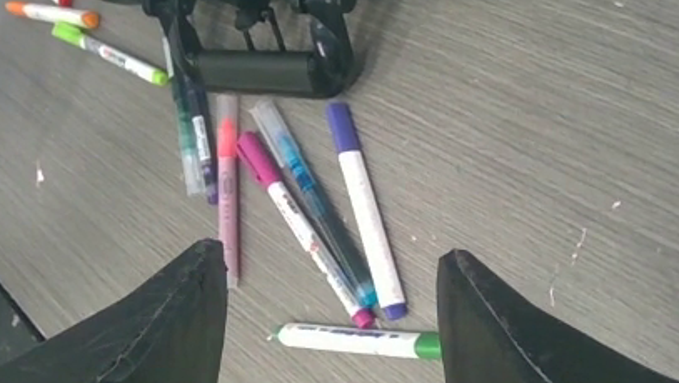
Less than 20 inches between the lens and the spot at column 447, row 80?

Yes

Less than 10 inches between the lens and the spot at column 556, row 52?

No

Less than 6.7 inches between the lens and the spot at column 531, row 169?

No

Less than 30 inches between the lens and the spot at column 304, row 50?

Yes

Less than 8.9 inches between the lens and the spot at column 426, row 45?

No

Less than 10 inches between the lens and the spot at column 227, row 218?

No

